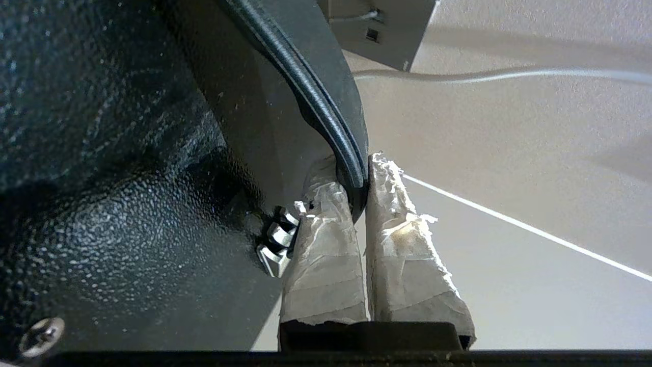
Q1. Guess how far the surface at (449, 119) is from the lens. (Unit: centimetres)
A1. Estimated at 39.6 cm.

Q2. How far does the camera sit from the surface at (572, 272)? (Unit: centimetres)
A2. The depth is 49.6 cm.

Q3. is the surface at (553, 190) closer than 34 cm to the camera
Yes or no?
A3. No.

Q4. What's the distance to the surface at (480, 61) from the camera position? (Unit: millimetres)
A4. That's 307 mm.

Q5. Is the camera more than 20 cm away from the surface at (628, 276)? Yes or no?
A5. Yes.

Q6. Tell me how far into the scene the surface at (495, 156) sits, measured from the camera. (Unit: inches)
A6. Looks like 16.5 in.

